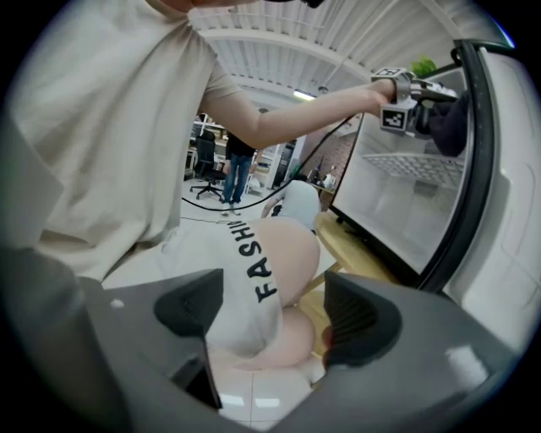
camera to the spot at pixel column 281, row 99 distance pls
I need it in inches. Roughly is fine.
around 109 in
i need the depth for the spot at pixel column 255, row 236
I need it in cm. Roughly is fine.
around 15 cm
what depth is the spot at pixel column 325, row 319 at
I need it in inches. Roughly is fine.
around 18 in
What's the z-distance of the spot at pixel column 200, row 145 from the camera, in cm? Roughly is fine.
around 183 cm
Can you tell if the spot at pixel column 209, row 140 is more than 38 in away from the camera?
yes
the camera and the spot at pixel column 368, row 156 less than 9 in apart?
no
